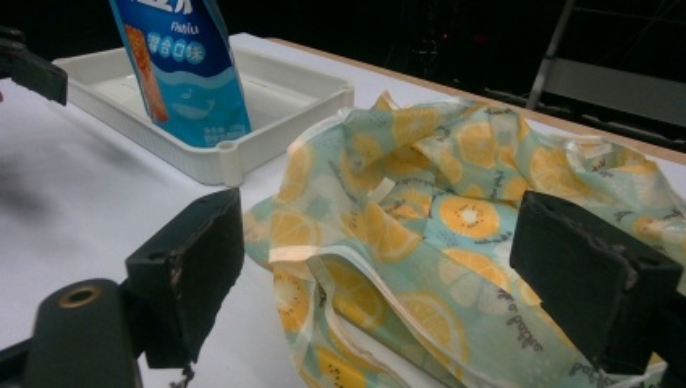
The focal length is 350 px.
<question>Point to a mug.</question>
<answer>There isn't a mug in this view.</answer>
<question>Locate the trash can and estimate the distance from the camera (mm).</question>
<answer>This photo doesn't show any trash can.</answer>
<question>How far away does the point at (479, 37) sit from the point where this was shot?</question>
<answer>roughly 1634 millimetres</answer>
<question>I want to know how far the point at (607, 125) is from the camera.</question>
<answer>roughly 1739 millimetres</answer>
